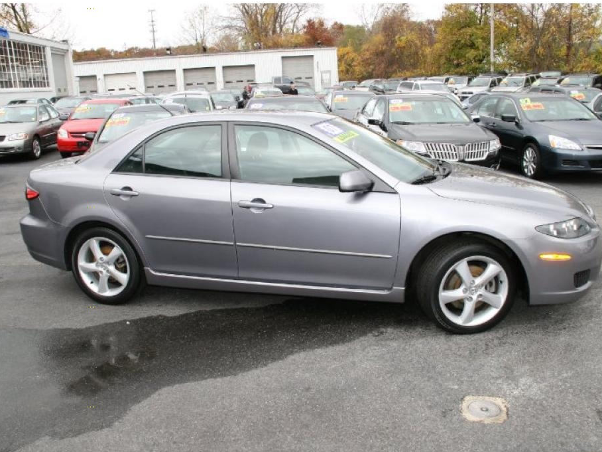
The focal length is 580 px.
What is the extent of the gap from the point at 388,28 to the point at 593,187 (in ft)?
168

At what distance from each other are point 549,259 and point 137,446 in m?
2.89

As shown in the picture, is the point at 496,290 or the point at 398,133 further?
the point at 398,133

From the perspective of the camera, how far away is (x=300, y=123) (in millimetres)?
4486

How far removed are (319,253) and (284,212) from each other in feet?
1.28

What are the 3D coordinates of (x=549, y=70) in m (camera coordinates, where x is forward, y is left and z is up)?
(42.40, -18.05, 11.33)

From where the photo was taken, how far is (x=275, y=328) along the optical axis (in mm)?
4388

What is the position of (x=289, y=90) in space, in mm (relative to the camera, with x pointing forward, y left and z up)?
(31244, 629, 7291)

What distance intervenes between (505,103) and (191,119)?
8699 mm

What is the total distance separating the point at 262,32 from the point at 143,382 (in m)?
74.3

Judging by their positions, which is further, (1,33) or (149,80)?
(149,80)

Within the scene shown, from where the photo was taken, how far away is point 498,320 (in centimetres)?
417

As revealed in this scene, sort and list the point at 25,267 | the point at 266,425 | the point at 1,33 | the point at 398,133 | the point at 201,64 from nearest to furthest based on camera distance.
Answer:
the point at 266,425
the point at 25,267
the point at 398,133
the point at 1,33
the point at 201,64

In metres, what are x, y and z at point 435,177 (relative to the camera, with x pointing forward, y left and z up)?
(4.54, -1.05, 0.38)

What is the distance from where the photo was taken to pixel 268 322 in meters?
4.49

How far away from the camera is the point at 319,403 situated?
334 centimetres

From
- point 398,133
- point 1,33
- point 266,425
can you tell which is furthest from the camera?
point 1,33

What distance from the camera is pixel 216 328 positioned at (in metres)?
4.41

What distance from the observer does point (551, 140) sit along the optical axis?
9822 millimetres

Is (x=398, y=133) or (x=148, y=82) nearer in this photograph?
(x=398, y=133)

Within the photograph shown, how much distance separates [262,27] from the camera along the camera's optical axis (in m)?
73.2

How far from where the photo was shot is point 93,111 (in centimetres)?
1489

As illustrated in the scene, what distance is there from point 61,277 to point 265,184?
2641 mm
